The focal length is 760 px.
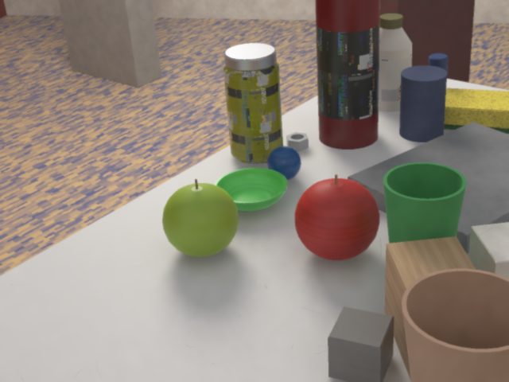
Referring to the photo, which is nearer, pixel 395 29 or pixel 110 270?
pixel 110 270

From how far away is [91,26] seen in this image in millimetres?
3592

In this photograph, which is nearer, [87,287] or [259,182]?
[87,287]

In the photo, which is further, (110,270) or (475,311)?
(110,270)

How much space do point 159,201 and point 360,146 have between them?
10.39 inches

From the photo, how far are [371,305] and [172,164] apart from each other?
220.7cm

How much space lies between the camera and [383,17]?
1001mm

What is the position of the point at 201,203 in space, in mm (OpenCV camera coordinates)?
(-50, 12, 716)

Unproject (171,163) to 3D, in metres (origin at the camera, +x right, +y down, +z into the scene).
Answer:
(-0.311, -0.103, 2.833)

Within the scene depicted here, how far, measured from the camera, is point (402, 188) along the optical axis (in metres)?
0.673

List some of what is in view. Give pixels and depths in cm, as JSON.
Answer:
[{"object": "bowl", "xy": [254, 187], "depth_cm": 86.2}, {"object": "cylinder", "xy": [422, 103], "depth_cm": 92.3}]

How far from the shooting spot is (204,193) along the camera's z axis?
72.5 centimetres

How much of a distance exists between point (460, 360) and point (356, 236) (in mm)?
241

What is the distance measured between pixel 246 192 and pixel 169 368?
28.9 cm

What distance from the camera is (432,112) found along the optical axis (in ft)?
3.049

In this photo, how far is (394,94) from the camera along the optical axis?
102.7 centimetres

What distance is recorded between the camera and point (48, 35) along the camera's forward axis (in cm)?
443.6

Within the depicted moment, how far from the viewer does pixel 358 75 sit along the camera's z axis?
35.34 inches
